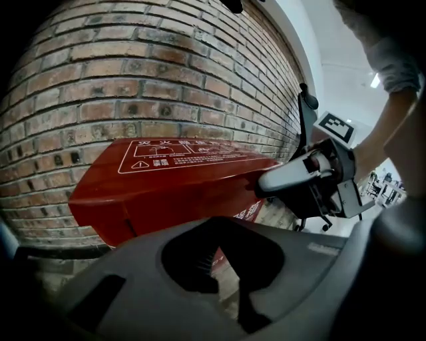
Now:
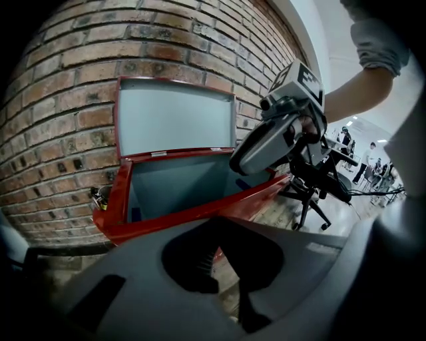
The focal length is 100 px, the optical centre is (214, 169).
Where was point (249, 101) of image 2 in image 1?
[246, 104]
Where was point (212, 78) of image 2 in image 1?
[211, 81]
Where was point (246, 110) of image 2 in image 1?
[243, 112]
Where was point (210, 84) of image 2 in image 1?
[209, 86]
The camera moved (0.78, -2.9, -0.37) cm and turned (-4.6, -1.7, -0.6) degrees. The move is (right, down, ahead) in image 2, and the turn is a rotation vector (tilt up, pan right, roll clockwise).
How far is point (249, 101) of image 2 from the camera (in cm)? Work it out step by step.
Match in image 1: (246, 104)
Lens distortion: too large to triangulate
Depth by eye ≈ 38.9 cm
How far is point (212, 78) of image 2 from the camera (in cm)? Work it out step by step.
Match in image 1: (211, 81)
Lens distortion: too large to triangulate
Depth by eye ≈ 26.4 cm
